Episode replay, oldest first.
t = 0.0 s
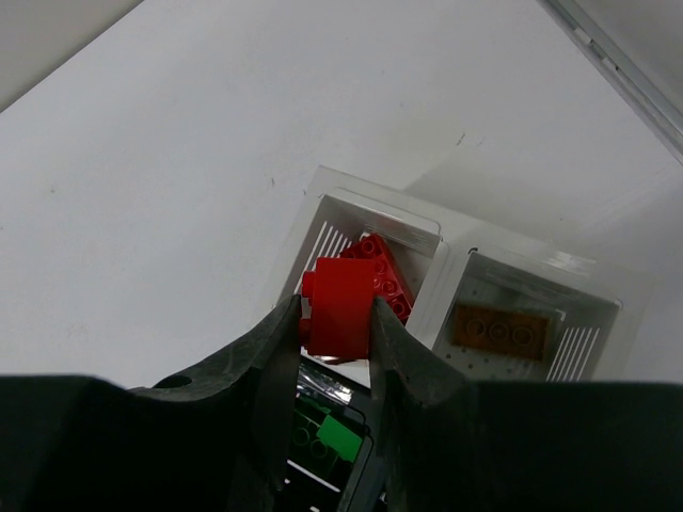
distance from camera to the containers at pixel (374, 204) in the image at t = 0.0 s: 23.9 centimeters
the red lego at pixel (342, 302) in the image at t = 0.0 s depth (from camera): 13.8 centimeters
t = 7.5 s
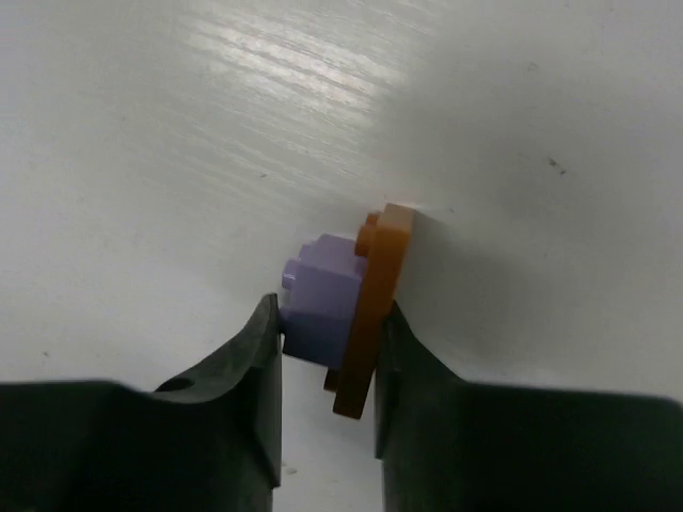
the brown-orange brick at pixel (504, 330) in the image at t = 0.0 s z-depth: 30.0 centimeters
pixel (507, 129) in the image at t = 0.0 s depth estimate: 35.6 centimeters
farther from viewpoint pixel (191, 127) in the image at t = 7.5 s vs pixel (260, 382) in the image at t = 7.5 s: pixel (191, 127) in the image at t = 7.5 s
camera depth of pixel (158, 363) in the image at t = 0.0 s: 40.4 centimeters
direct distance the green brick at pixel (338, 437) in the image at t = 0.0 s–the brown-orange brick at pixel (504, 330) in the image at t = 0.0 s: 13.8 centimeters
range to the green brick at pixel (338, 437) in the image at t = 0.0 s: 27.7 centimeters
